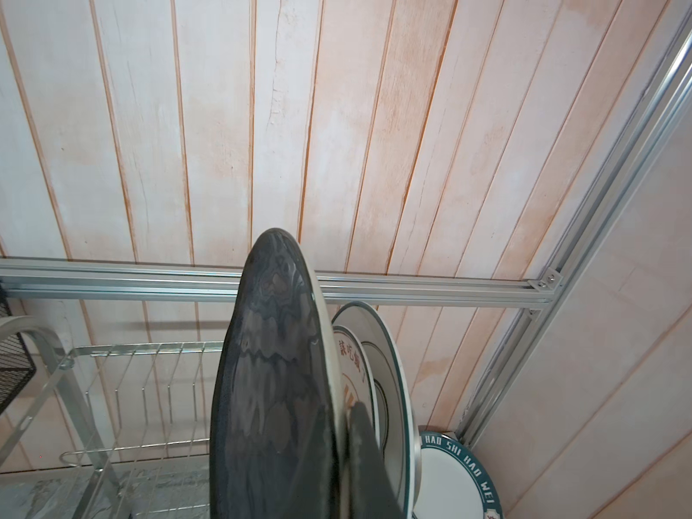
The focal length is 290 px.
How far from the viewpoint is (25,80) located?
0.919 ft

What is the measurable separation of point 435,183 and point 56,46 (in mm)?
438

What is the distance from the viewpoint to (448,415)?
68.5 cm

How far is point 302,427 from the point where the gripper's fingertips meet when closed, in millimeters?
27

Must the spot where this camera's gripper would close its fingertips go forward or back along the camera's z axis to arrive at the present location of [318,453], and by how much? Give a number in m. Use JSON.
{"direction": "back", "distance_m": 0.027}

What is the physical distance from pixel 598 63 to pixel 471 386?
1.864 ft

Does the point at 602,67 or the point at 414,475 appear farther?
the point at 602,67

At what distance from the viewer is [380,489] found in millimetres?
64

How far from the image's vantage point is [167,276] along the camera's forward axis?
1.230 ft

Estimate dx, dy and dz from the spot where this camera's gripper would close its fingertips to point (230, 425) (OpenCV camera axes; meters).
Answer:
(-0.069, 0.044, 0.080)

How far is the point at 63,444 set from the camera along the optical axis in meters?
0.50

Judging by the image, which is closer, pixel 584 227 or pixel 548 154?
pixel 548 154

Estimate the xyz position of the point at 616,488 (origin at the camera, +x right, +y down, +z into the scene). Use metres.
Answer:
(0.394, 0.310, 0.432)

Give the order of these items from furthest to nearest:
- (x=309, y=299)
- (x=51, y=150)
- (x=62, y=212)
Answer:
(x=62, y=212) → (x=51, y=150) → (x=309, y=299)

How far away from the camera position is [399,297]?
0.46 meters

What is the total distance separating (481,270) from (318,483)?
49.6cm

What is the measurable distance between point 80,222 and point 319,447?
43.9cm

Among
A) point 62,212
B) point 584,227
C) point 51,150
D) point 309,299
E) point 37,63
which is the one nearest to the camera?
point 309,299

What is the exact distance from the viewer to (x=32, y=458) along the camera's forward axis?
1.619ft

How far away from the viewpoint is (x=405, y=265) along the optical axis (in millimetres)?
468

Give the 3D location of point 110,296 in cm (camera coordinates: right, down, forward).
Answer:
(-29.4, 4.2, 35.8)

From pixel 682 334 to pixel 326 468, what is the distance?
1.759ft

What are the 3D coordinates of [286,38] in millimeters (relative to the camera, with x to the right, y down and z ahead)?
(-63, -218, 303)

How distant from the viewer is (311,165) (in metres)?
0.37

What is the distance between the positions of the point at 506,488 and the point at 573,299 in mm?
394

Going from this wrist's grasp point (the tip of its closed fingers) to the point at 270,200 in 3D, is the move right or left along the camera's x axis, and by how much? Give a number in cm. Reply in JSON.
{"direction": "left", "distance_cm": 9.9}

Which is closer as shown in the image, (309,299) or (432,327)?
(309,299)
